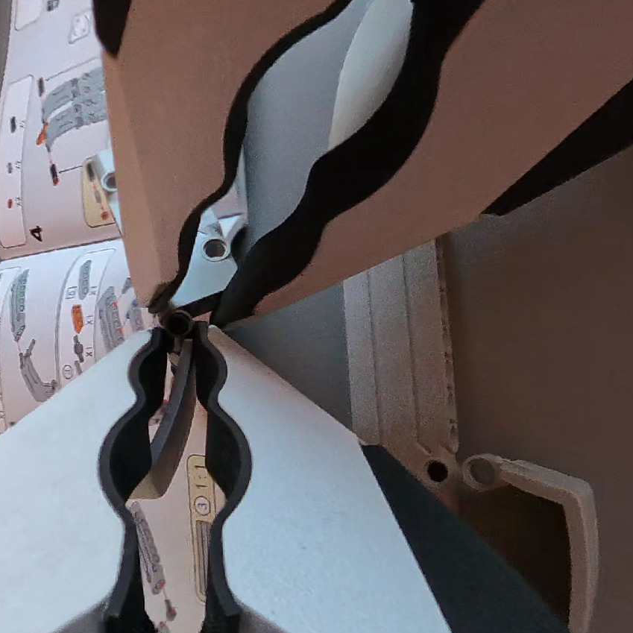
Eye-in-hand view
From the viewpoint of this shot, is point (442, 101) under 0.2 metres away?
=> Yes.
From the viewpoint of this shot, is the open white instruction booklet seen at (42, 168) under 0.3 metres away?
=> Yes.
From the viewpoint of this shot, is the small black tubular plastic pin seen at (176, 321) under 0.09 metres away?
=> No.
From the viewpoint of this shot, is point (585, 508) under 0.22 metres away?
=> Yes.
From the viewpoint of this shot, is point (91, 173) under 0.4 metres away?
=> Yes.
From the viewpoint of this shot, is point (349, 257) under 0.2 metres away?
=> Yes.
